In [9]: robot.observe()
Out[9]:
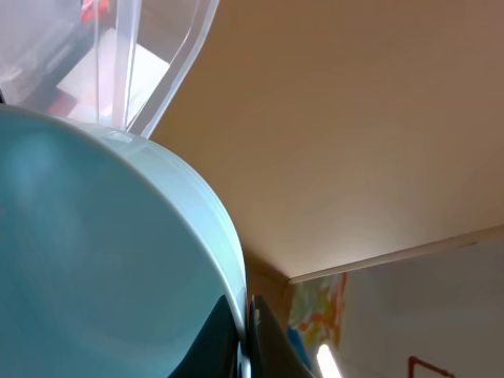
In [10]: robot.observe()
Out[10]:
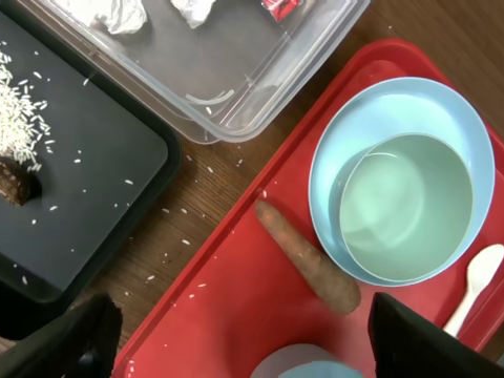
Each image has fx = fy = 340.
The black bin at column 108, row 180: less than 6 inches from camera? Nope
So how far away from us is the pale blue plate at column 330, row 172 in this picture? 12.0 inches
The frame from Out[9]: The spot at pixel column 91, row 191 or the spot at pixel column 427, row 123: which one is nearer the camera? The spot at pixel column 91, row 191
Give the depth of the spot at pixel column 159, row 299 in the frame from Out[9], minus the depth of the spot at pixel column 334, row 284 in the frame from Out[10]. -5.7 inches
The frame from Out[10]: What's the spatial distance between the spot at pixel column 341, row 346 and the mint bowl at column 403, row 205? 5.9 inches
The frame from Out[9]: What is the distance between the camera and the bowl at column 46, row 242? 5.2 inches
